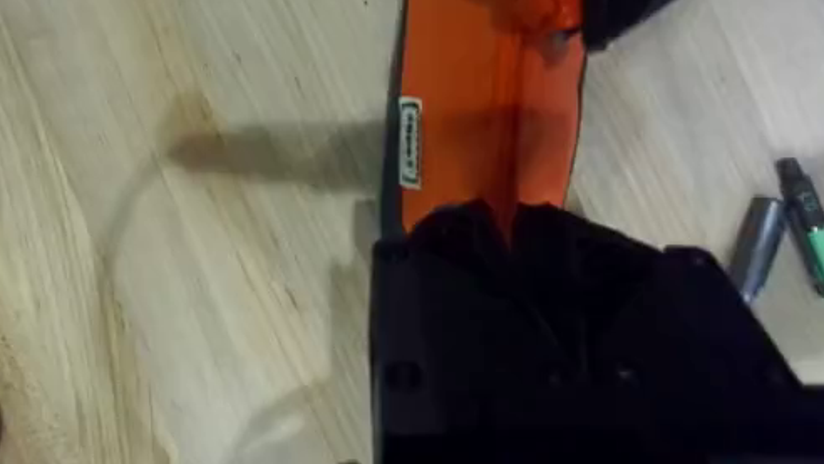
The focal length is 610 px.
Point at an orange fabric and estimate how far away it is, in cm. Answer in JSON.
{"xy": [493, 79], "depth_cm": 20.4}
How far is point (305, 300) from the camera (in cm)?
29.8
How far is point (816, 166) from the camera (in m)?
0.28
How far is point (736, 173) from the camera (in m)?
0.28
